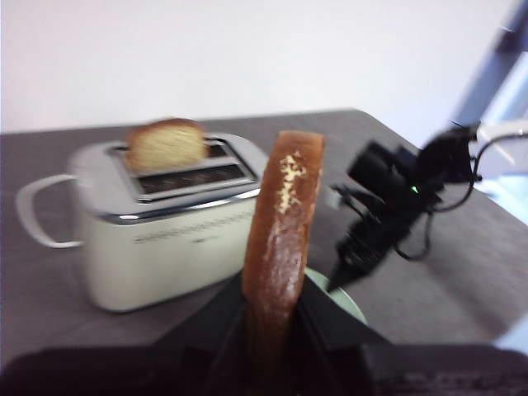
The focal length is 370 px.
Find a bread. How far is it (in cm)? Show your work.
Location: (167, 144)
Endpoints: (126, 153), (203, 137)
Size in the image = √((203 − 126)² + (153 − 137)²) = 79 px
True size ≈ 9.8 cm
Distance = focal length × true size / size in the image = 370 × 9.8 / 79 = 45.9 cm
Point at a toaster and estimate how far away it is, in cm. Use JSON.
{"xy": [163, 235], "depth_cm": 42.5}
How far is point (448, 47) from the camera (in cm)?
128.0
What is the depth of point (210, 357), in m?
0.073
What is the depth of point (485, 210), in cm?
90.2
